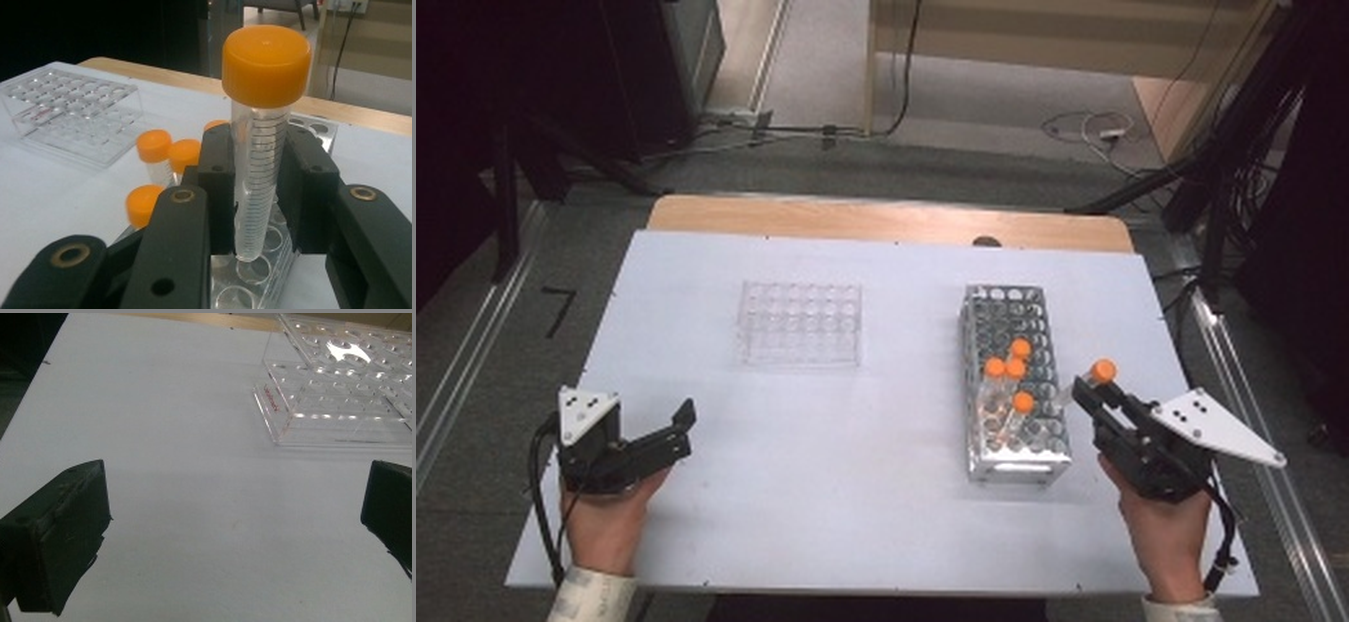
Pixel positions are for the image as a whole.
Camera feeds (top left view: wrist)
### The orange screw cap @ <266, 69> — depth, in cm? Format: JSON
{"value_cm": 6}

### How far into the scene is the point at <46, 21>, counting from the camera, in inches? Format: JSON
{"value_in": 40}

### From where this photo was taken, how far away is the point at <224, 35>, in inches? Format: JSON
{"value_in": 72}

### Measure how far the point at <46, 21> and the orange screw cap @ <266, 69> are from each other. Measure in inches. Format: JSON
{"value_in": 46}

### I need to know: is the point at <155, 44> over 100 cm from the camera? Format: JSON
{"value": true}

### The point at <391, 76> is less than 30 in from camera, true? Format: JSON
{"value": false}

